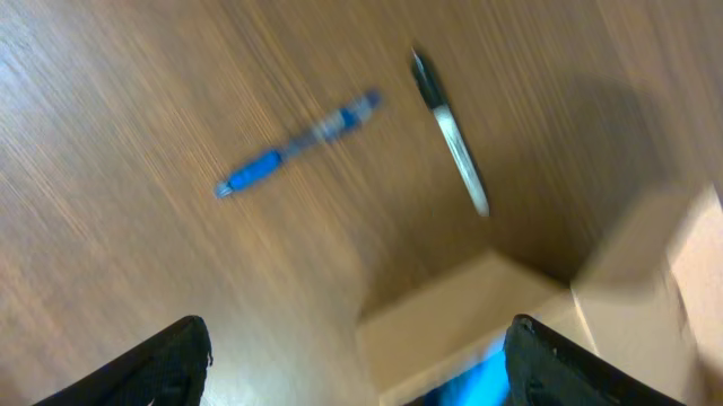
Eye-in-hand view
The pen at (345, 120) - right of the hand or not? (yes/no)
No

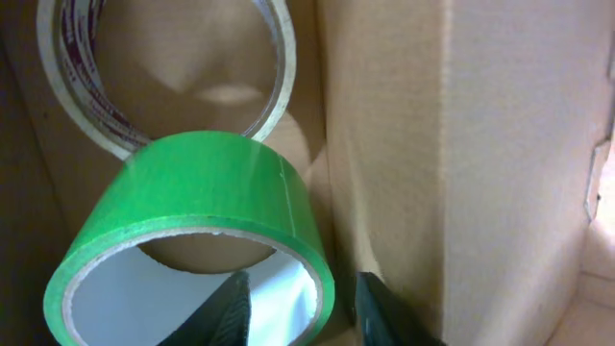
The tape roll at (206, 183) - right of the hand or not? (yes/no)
No

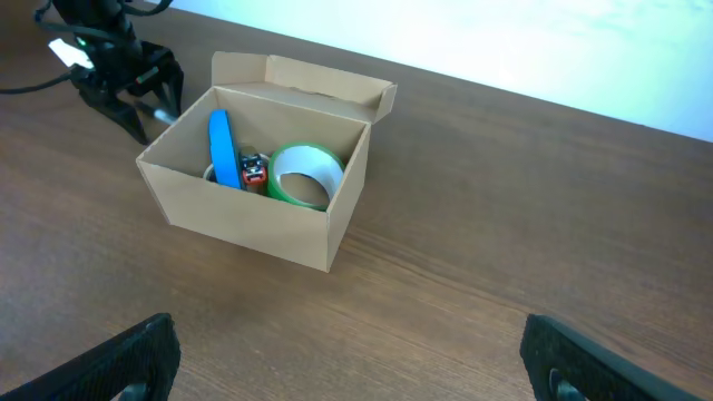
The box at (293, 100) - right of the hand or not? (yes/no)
No

